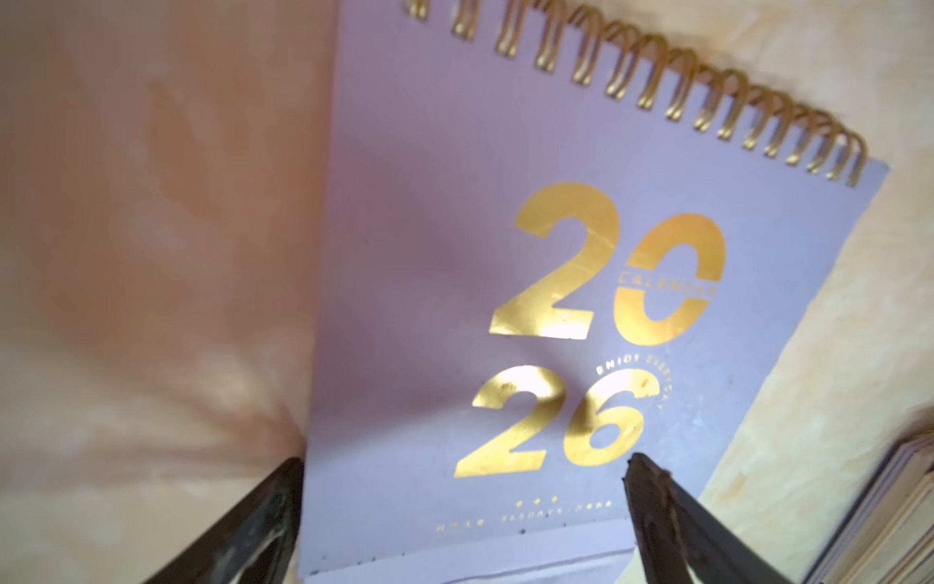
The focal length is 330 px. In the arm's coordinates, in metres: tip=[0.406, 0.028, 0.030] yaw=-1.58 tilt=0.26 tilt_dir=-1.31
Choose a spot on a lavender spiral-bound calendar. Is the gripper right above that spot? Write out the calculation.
Lavender spiral-bound calendar: pixel (591, 215)
Where the gripper would land: (454, 443)
Error right in the picture ≈ 0.035 m
Error up in the picture ≈ 0.066 m
Picture right, in the arm's axes = (cos(yaw), sin(yaw)) = (cos(-1.58), sin(-1.58)) = (-0.009, -1.000)
Picture up, in the arm's axes = (-sin(yaw), cos(yaw)) = (1.000, -0.009)
Move = error right × picture right + error up × picture up = 0.035 × (-0.009, -1.000) + 0.066 × (1.000, -0.009) = (0.066, -0.036) m
New position = tip + move = (0.406, 0.028) + (0.066, -0.036) = (0.472, -0.008) m
Distance to move = √(0.066² + (-0.036)²) = 0.075 m
Lined up (within 0.02 m)? 0.075 ≥ 0.02, so no
